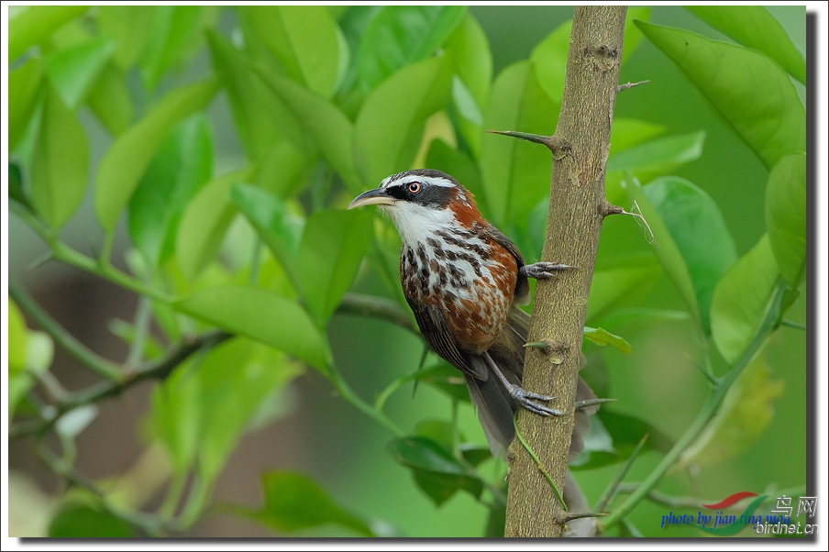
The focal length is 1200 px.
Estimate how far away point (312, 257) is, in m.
0.628
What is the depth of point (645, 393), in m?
0.860
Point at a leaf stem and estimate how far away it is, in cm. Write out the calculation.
Pixel: (702, 414)
Edge pixels: (605, 529), (785, 283)
Size in pixels = √((785 − 605)² + (529 − 283)²) = 305 px
Real size ≈ 15.1 cm
Distance = focal length × real size ÷ size in pixels = 1200 × 15.1 ÷ 305 = 59.4 cm
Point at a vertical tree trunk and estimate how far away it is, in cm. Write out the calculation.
Pixel: (574, 251)
Edge pixels: (530, 534), (600, 9)
Size in pixels = √((600 − 530)² + (534 − 9)²) = 530 px
Real size ≈ 22.3 cm
Distance = focal length × real size ÷ size in pixels = 1200 × 22.3 ÷ 530 = 50.5 cm
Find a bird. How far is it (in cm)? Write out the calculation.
Pixel: (469, 295)
Edge pixels: (406, 171), (571, 458)
Size in pixels = √((571 − 406)² + (458 − 171)²) = 331 px
Real size ≈ 16.1 cm
Distance = focal length × real size ÷ size in pixels = 1200 × 16.1 ÷ 331 = 58.4 cm
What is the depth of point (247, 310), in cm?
62.1
